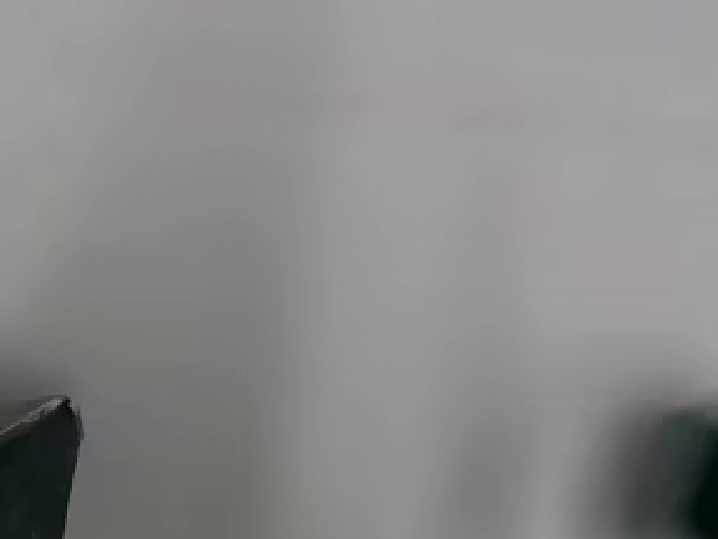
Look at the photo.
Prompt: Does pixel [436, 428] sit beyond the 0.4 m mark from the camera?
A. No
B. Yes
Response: A

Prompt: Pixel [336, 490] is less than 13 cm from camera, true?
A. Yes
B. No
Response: B

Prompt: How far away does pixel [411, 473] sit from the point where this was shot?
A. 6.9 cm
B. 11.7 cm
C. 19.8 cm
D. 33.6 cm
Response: C

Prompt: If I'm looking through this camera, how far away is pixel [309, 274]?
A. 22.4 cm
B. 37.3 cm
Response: A

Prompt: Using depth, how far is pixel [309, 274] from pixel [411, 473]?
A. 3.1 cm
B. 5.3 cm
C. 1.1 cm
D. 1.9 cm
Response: B

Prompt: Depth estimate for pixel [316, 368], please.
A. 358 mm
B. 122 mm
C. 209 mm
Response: C

